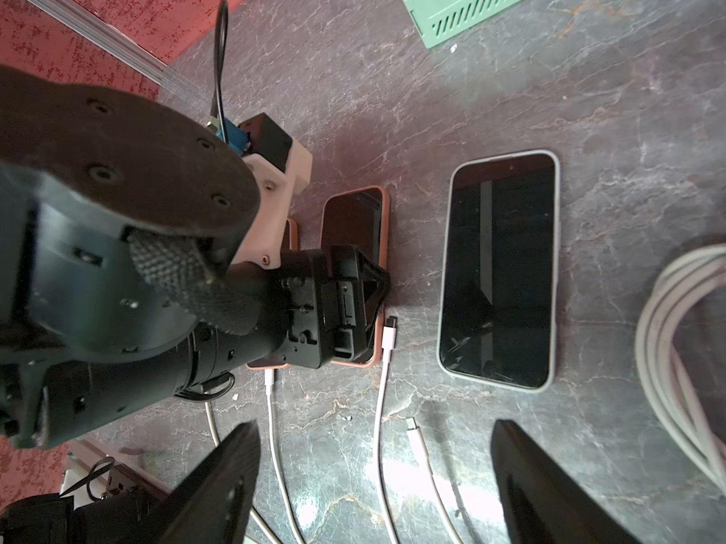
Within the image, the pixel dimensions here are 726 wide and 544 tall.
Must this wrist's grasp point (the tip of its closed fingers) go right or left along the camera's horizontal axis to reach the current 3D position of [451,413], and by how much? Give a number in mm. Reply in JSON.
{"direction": "right", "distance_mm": 60}

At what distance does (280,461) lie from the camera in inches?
11.66

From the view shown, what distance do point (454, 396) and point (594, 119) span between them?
201mm

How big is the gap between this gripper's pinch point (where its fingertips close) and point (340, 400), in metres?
0.186

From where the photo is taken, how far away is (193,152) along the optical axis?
109mm

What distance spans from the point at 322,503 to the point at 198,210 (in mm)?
262

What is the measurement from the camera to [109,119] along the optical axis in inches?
3.76

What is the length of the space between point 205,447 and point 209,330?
11.12 inches

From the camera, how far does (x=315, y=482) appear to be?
27.0 cm

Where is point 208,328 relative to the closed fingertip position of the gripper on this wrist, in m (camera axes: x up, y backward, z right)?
(0.023, -0.059, -0.080)

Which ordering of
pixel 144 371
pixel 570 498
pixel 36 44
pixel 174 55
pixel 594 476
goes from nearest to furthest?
pixel 570 498
pixel 144 371
pixel 594 476
pixel 36 44
pixel 174 55

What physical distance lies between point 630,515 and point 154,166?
0.260 metres

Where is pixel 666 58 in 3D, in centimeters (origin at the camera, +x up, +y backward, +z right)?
(12.5, -18.4, 19.1)

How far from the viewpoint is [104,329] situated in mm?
100

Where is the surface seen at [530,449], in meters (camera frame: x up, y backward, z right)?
(-0.043, -0.079, 0.044)

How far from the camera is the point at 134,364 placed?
13.1 cm

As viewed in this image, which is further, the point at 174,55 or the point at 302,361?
the point at 174,55

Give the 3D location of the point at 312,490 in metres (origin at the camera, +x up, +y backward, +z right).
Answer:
(-0.177, -0.270, -0.044)

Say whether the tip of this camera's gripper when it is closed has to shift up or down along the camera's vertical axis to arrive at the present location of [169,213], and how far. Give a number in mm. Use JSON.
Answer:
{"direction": "up", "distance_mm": 65}

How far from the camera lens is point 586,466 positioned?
171mm

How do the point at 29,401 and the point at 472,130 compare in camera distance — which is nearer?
the point at 29,401

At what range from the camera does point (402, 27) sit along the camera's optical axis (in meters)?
0.315

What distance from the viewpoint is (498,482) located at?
92mm

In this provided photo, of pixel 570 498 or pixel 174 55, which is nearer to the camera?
pixel 570 498

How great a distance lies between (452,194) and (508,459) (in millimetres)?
189

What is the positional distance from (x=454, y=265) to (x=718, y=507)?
17.2 cm

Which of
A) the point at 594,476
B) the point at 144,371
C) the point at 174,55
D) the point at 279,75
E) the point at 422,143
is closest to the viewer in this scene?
the point at 144,371
